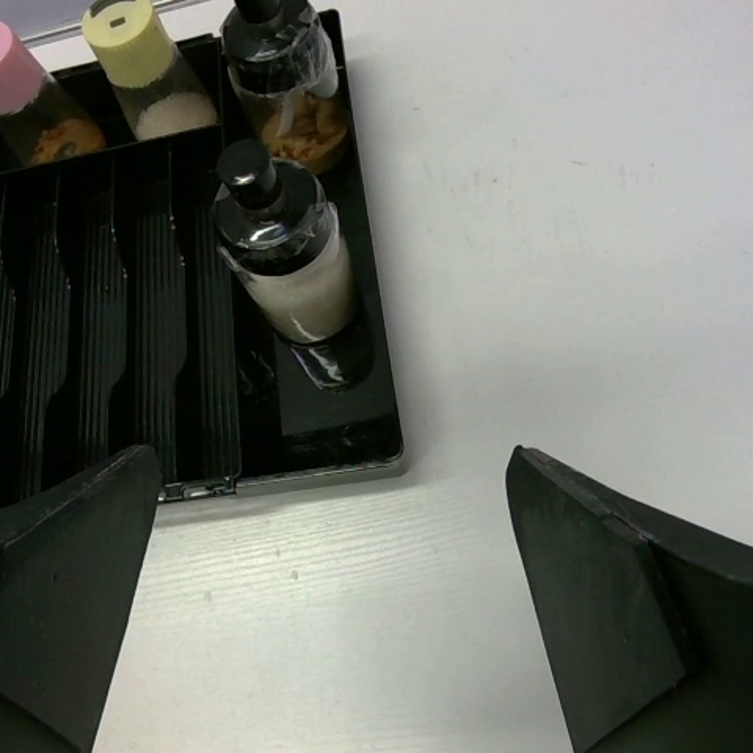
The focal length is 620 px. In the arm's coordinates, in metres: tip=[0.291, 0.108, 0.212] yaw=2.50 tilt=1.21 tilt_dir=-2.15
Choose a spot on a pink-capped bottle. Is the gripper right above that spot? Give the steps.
Pink-capped bottle: pixel (13, 94)
Spot straight below the gripper: (400, 538)
Offset right in the picture ≈ -0.230 m
Offset up in the picture ≈ 0.275 m
Picture right, in the arm's axes = (cos(yaw), sin(yaw)) = (cos(2.50), sin(2.50)) = (-0.801, 0.598)
Picture up, in the arm's axes = (-sin(yaw), cos(yaw)) = (-0.598, -0.801)
Move = offset right · picture right + offset up · picture up = -0.230 · (-0.801, 0.598) + 0.275 · (-0.598, -0.801) = (0.020, -0.358) m
New position = tip + move = (0.291, 0.108) + (0.020, -0.358) = (0.311, -0.250) m
Length of the move = √(0.020² + (-0.358)²) = 0.359 m
Lined up (within 0.02 m)? 0.359 ≥ 0.02, so no
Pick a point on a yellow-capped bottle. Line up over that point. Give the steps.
Yellow-capped bottle: pixel (146, 63)
Spot straight below the gripper: (400, 538)
Offset right in the picture ≈ -0.138 m
Offset up in the picture ≈ 0.281 m
Picture right, in the arm's axes = (cos(yaw), sin(yaw)) = (cos(2.50), sin(2.50)) = (-0.801, 0.598)
Picture up, in the arm's axes = (-sin(yaw), cos(yaw)) = (-0.598, -0.801)
Move = offset right · picture right + offset up · picture up = -0.138 · (-0.801, 0.598) + 0.281 · (-0.598, -0.801) = (-0.058, -0.308) m
New position = tip + move = (0.291, 0.108) + (-0.058, -0.308) = (0.233, -0.200) m
Length of the move = √((-0.058)² + (-0.308)²) = 0.313 m
Lined up to begin with (within 0.02 m)? 0.313 ≥ 0.02, so no
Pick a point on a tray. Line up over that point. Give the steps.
Tray: pixel (68, 314)
Spot straight below the gripper: (400, 538)
Offset right in the picture ≈ -0.220 m
Offset up in the picture ≈ 0.153 m
Picture right, in the arm's axes = (cos(yaw), sin(yaw)) = (cos(2.50), sin(2.50)) = (-0.801, 0.598)
Picture up, in the arm's axes = (-sin(yaw), cos(yaw)) = (-0.598, -0.801)
Move = offset right · picture right + offset up · picture up = -0.220 · (-0.801, 0.598) + 0.153 · (-0.598, -0.801) = (0.085, -0.254) m
New position = tip + move = (0.291, 0.108) + (0.085, -0.254) = (0.376, -0.146) m
Length of the move = √(0.085² + (-0.254)²) = 0.268 m
Lined up to begin with (within 0.02 m)? 0.268 ≥ 0.02, so no
